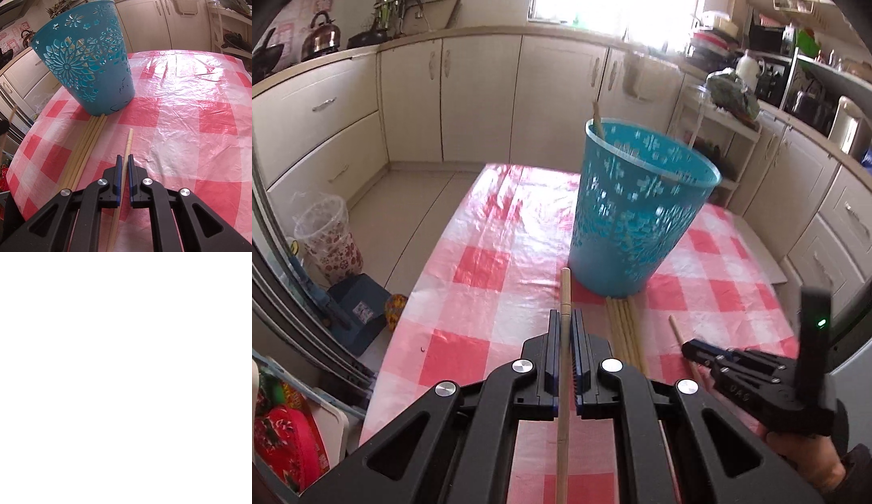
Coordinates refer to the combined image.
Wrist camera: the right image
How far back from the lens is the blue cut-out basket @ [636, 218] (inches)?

7.3

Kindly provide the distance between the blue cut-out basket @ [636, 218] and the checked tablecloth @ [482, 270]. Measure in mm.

173

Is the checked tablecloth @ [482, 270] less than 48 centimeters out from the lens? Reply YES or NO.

YES

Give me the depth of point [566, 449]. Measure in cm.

9.4

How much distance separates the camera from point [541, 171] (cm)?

44.1

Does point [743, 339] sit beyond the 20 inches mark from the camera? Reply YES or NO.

NO

